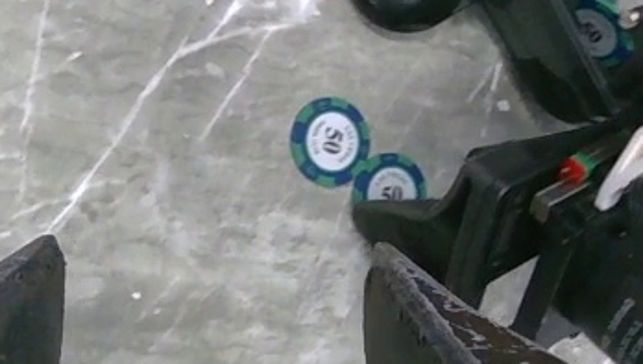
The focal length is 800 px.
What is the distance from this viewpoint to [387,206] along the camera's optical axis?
332 millimetres

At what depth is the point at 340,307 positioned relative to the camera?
36.5 centimetres

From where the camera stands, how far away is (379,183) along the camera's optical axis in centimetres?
37.2

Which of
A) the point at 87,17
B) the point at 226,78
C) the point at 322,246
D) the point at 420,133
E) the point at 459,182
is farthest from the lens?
the point at 420,133

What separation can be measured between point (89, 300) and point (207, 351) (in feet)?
0.183

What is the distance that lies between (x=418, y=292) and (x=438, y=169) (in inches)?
11.02

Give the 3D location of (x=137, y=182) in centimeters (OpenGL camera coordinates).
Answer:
(-7.5, 0.0, -31.8)

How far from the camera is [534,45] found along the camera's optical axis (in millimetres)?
388

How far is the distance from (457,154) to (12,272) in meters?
0.304

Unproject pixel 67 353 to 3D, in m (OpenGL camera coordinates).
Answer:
(-0.099, -0.067, -0.304)

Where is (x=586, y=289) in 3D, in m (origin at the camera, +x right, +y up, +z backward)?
(0.087, -0.035, -0.273)

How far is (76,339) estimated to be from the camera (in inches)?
12.05

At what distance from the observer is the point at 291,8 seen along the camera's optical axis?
0.352 meters

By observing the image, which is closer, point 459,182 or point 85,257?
point 459,182

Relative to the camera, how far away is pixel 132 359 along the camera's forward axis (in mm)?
317

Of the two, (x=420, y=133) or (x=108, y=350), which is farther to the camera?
(x=420, y=133)

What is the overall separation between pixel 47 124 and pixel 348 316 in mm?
159

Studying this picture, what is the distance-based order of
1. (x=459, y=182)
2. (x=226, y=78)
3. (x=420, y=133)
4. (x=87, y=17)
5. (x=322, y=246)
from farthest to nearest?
(x=420, y=133), (x=322, y=246), (x=226, y=78), (x=87, y=17), (x=459, y=182)

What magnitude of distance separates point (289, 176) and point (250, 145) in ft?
0.075

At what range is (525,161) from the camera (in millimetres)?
259

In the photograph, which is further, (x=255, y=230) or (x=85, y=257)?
(x=255, y=230)

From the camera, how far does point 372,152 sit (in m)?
0.373

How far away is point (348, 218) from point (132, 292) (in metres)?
0.105
